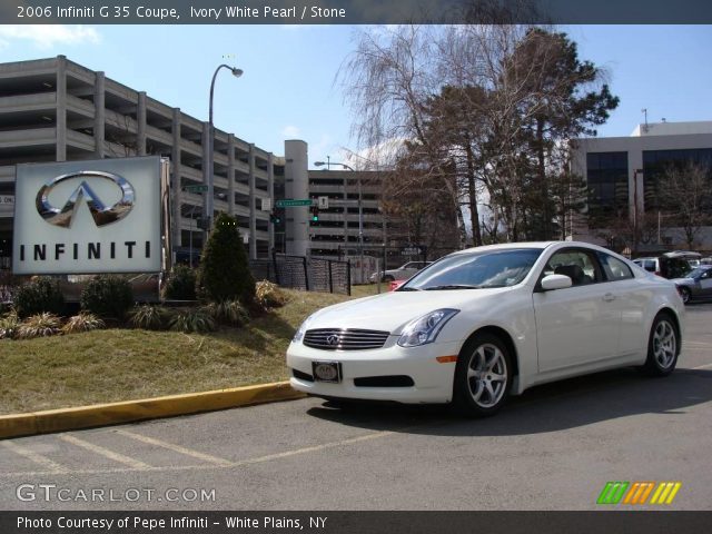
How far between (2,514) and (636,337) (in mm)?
6165

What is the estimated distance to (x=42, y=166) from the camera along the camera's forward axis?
1215cm

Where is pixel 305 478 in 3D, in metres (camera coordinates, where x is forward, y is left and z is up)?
(4.34, 0.34, -1.40)

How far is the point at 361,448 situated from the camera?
16.4ft

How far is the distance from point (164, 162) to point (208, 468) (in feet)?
26.9

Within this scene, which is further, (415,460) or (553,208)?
(553,208)

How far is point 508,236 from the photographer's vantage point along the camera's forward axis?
22531 mm

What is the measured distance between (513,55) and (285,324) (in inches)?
564

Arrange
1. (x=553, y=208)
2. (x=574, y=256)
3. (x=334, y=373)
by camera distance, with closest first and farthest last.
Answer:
(x=334, y=373) → (x=574, y=256) → (x=553, y=208)

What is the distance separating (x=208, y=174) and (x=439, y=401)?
2579 centimetres

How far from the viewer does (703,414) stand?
5.82m

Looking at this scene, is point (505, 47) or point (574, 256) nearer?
point (574, 256)

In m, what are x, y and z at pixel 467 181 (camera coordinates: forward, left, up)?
(23.33, -3.98, 3.03)

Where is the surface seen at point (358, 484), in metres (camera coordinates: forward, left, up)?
(4.19, -0.02, -1.39)

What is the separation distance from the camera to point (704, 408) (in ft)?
19.8

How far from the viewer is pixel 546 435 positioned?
5215 mm

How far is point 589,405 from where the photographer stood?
627 cm

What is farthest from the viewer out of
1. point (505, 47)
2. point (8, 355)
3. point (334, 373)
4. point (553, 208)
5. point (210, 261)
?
point (553, 208)

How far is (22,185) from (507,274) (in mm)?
9687

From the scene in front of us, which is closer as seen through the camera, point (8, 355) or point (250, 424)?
point (250, 424)

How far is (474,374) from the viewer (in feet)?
18.6

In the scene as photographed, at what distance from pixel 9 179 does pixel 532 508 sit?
181 ft

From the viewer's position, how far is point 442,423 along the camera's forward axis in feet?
18.6
